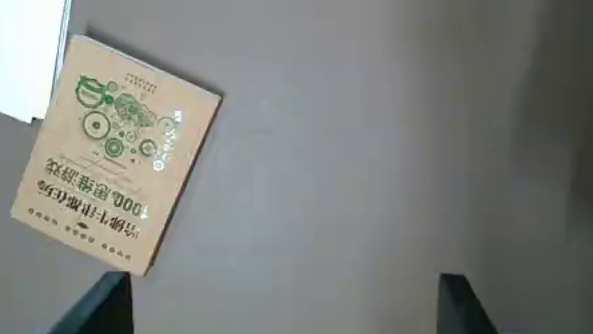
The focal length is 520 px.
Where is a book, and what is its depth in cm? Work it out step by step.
Pixel: (124, 126)
Endpoints: (41, 127), (181, 186)
Size in the image = √((181 - 41)² + (186 - 127)²) = 152 px
True size ≈ 17.0 cm
Depth = focal length × true size / size in the image = 520 × 17.0 / 152 = 58.2 cm
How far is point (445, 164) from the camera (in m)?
0.57
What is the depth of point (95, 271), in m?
0.61
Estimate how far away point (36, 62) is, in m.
0.57
